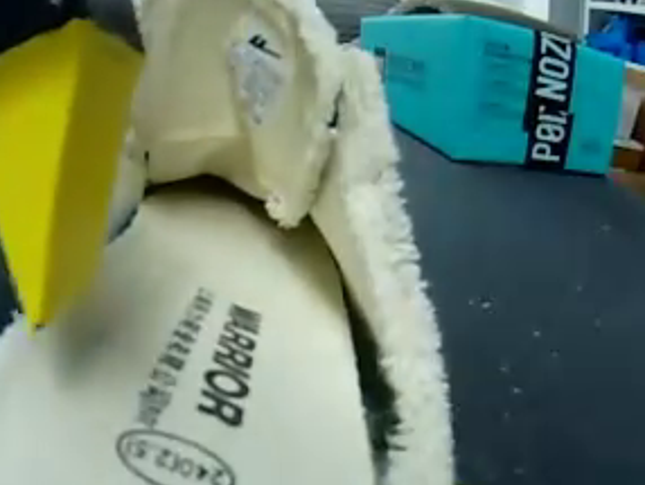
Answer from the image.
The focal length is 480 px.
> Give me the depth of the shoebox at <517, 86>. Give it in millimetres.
429 mm or so.
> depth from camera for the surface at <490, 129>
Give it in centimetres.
Looks like 44.5 cm.
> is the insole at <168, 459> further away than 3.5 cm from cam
Yes.
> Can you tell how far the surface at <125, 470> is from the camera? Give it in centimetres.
Close to 5.5 cm.
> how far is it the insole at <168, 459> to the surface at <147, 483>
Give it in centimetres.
Close to 0.5 cm.
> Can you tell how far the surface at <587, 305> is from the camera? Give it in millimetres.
221 mm, roughly.
